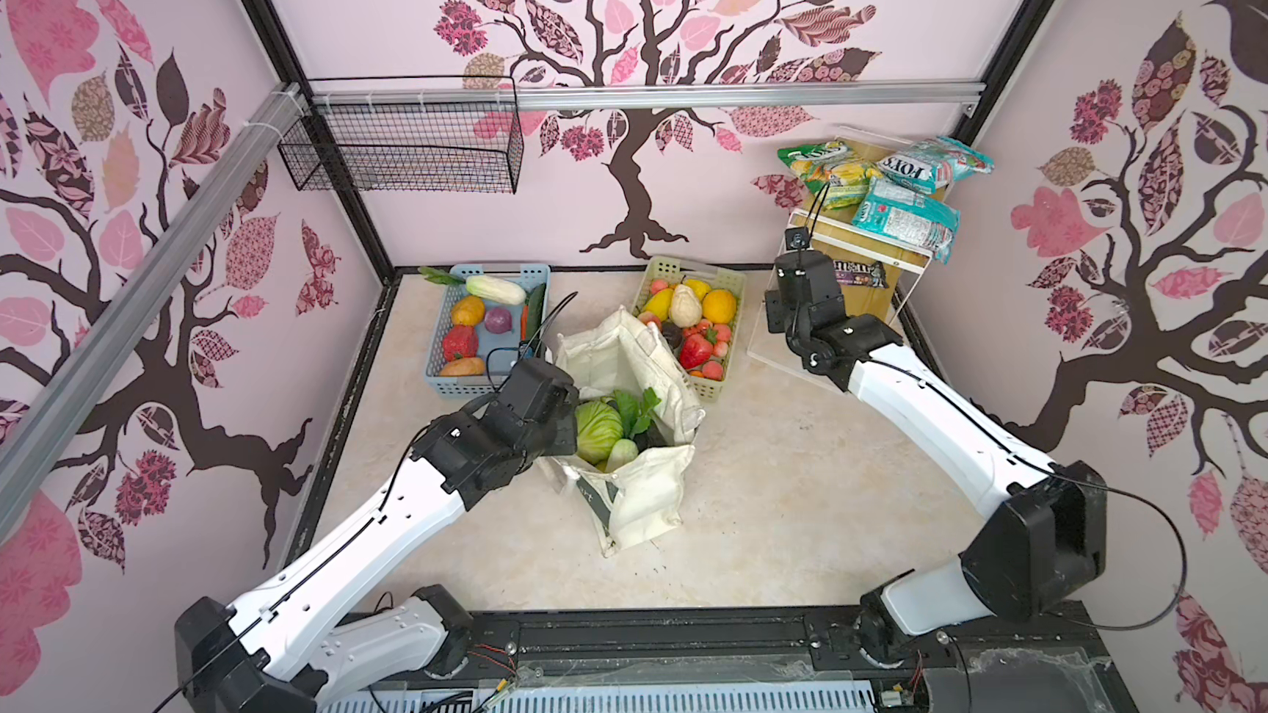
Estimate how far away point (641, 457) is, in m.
0.691
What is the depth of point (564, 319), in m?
1.142
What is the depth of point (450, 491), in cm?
47.7
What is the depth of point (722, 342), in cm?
105.7
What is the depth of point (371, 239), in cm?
115.4
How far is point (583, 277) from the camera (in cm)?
122.8
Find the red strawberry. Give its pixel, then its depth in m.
(696, 350), 1.037 m
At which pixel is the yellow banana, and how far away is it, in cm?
(658, 304), 109.6 cm
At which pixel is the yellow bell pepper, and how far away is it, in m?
(470, 310), 1.082 m
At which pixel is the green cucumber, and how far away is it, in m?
(534, 306), 1.070 m
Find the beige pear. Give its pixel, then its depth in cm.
(686, 312), 105.1 cm
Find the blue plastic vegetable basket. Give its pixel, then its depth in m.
(487, 321), 1.094 m
